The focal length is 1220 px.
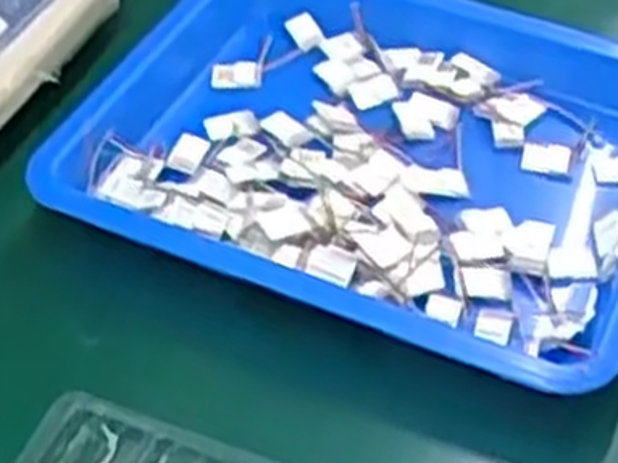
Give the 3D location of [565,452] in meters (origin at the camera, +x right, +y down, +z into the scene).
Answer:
(0.080, 0.069, 0.382)

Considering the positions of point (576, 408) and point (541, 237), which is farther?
point (541, 237)

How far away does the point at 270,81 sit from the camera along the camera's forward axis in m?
0.50

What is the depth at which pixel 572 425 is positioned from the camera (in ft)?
1.24

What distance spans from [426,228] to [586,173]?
7.6 centimetres

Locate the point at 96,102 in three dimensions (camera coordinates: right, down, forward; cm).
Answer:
(-7.9, -4.8, 45.5)

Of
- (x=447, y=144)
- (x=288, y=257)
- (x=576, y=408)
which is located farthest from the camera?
(x=447, y=144)

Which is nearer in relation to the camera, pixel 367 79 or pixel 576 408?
pixel 576 408

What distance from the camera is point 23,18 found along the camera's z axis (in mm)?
470

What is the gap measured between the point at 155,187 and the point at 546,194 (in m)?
0.15

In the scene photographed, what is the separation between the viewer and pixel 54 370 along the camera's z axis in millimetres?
412

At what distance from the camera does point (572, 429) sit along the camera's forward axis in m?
0.38

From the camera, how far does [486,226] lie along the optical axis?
437 mm

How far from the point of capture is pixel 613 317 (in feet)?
1.28

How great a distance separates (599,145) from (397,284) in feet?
0.38

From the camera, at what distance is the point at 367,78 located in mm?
492

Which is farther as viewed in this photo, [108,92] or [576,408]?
[108,92]

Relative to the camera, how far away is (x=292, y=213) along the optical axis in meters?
0.43

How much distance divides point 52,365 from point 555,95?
223mm

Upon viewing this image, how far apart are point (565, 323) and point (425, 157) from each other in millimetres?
94

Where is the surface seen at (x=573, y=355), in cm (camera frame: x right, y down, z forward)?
(8.3, 3.9, 38.1)

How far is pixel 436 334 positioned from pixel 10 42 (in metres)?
0.20

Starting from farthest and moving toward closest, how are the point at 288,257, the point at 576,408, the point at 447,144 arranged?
the point at 447,144, the point at 288,257, the point at 576,408
